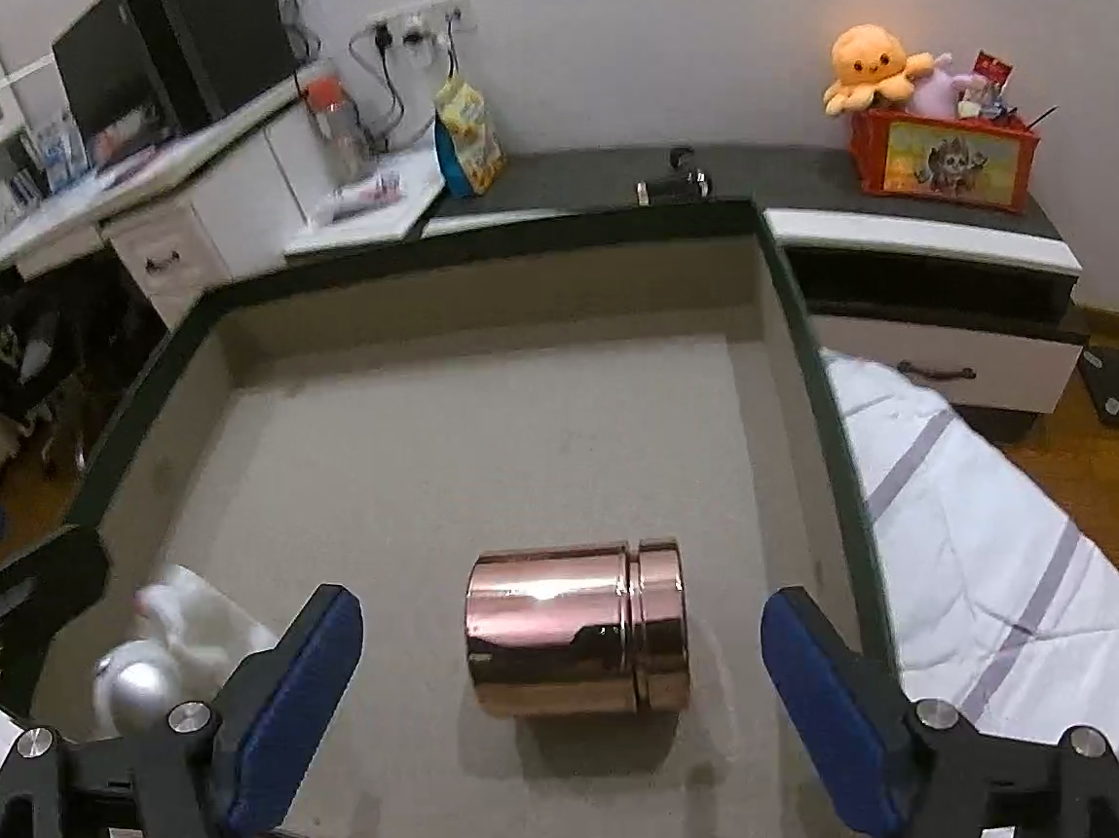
Question: How wide does the rose-gold cylindrical tin at column 580, row 633 measure, in millimetres? A rough figure will do.
Answer: It's about 49 millimetres across.

Question: Range to the rose-gold cylindrical tin at column 580, row 633, in millimetres? A rough figure will do.
Answer: I'd say 126 millimetres.

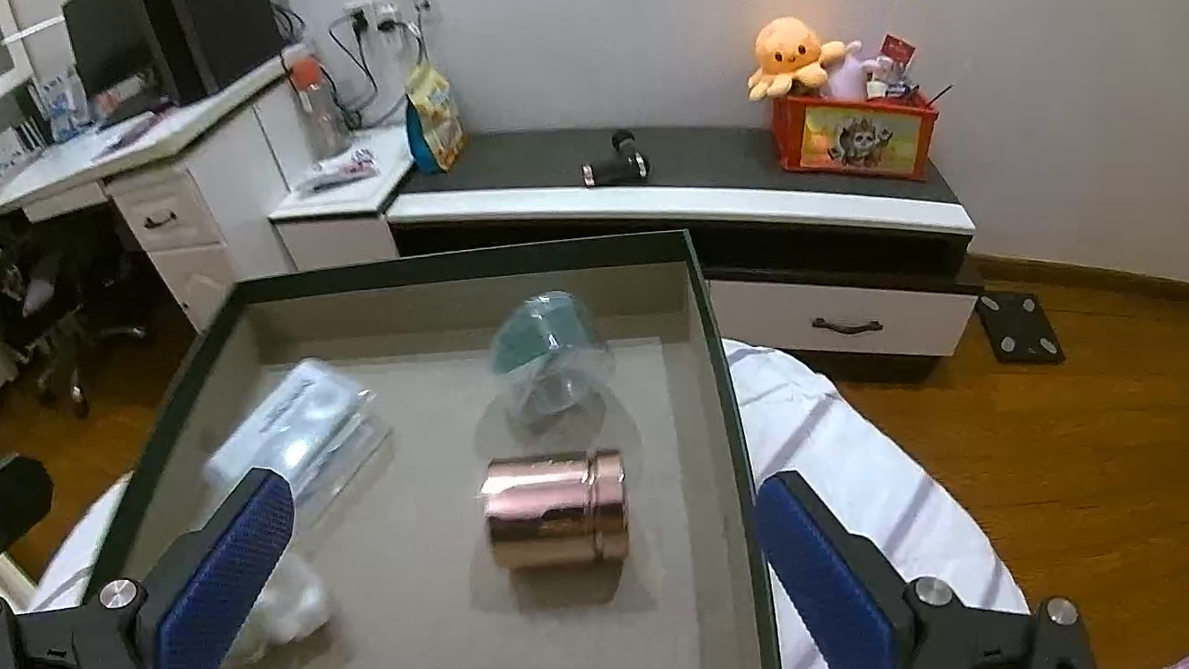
Question: How wide does the shiny rose-gold metal cylinder at column 556, row 510 measure, in millimetres? A rough figure will do.
Answer: It's about 51 millimetres across.

Question: Range to the shiny rose-gold metal cylinder at column 556, row 510, in millimetres? A rough figure will do.
Answer: I'd say 189 millimetres.

